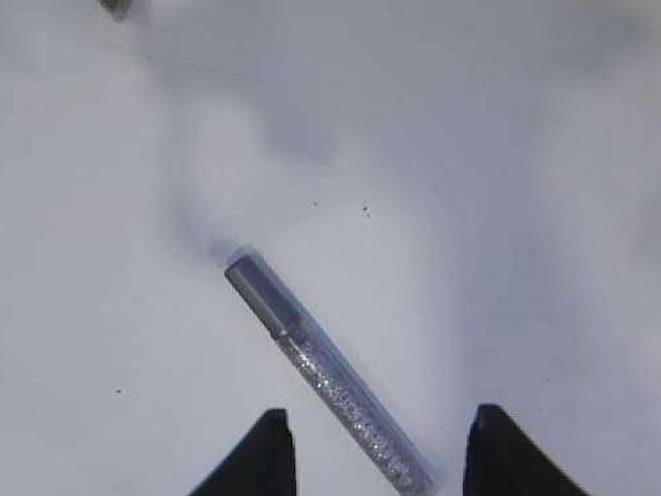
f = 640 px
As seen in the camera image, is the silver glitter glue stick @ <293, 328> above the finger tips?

yes

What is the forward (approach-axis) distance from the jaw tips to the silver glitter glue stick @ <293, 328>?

11.9 centimeters

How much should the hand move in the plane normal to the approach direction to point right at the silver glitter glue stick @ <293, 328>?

left 3.1 centimeters; down 4.2 centimeters

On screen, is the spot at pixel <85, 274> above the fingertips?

yes

